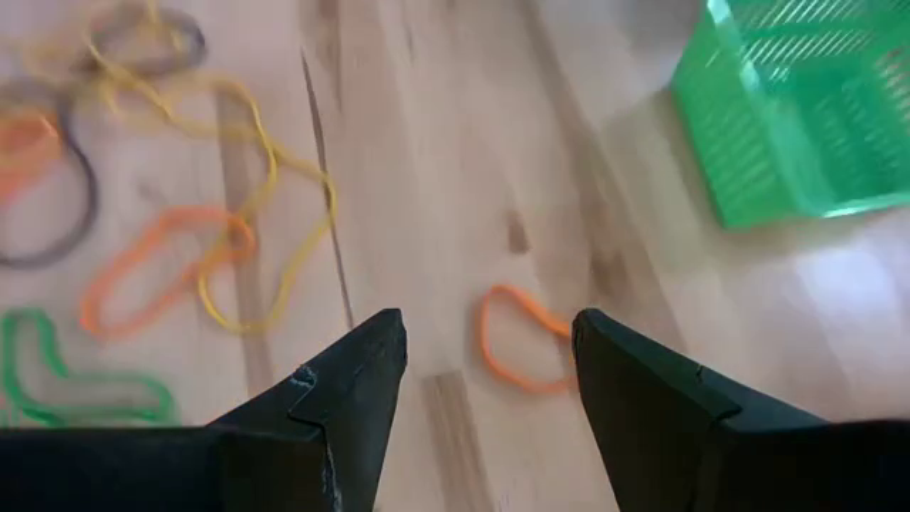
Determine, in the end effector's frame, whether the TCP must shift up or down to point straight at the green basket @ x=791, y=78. up
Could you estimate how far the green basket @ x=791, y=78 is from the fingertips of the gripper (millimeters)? 260
